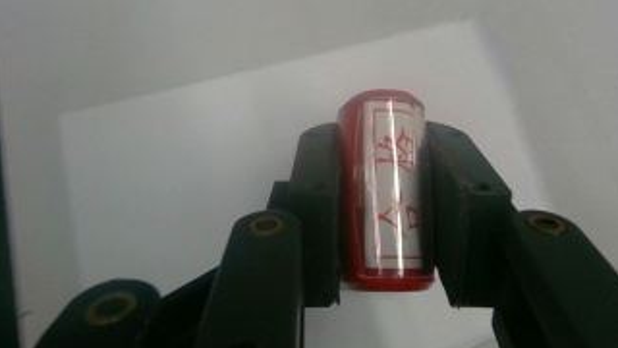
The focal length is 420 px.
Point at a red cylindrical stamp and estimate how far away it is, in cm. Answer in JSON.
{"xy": [381, 122], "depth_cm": 9.2}
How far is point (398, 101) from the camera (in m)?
0.09
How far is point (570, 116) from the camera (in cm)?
15.9
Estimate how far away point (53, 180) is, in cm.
12.9
